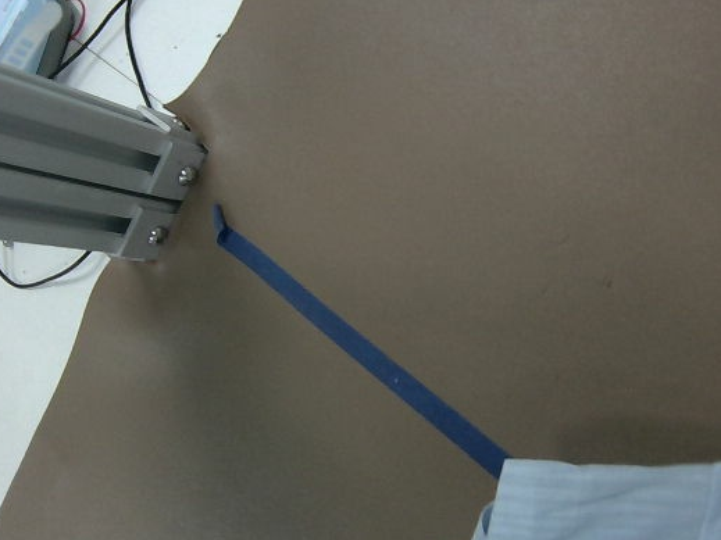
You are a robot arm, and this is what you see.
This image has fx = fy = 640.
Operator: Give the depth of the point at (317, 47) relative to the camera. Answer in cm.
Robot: 28.3 cm
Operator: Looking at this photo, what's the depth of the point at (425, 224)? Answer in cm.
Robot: 24.9 cm
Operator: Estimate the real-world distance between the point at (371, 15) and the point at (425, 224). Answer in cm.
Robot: 9.4 cm
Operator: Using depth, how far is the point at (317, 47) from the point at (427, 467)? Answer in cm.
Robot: 18.3 cm
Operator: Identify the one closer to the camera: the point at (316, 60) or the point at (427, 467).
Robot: The point at (427, 467)
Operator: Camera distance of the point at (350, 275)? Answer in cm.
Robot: 26.5 cm
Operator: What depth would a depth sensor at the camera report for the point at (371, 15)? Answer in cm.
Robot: 26.9 cm
